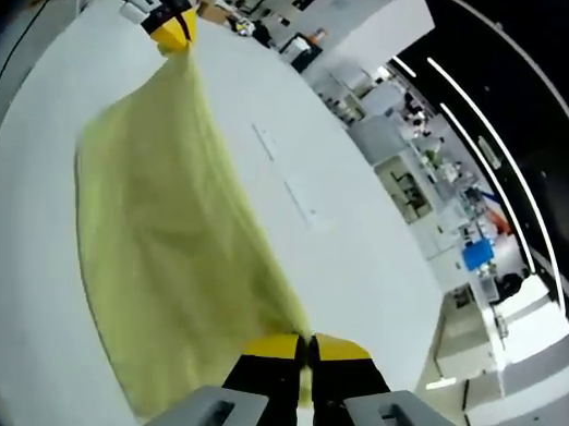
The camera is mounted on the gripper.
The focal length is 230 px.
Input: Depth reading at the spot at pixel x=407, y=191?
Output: 4005 millimetres
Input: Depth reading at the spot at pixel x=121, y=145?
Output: 188 millimetres
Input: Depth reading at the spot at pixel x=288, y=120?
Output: 649 millimetres
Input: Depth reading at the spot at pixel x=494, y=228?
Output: 4033 millimetres
